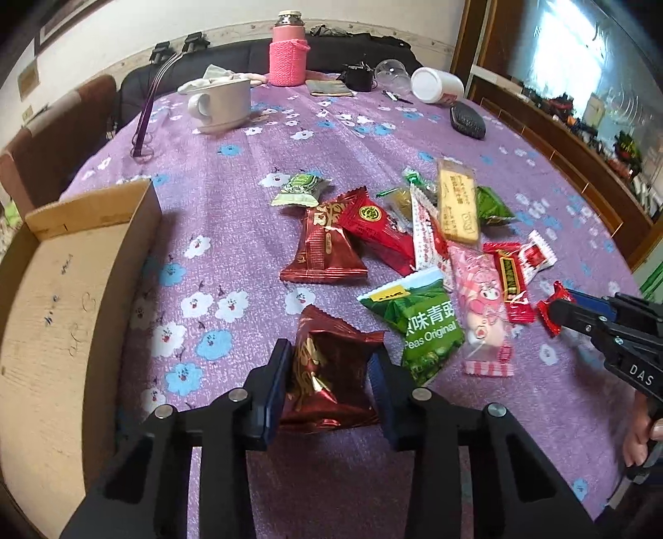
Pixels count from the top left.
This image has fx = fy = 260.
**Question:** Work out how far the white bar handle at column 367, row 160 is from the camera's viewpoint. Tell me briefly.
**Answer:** I can't answer that: there isn't a white bar handle in the photo.

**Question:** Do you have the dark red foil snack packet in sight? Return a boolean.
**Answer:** true

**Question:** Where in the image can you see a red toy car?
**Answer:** I can't tell, because I don't see any red toy car.

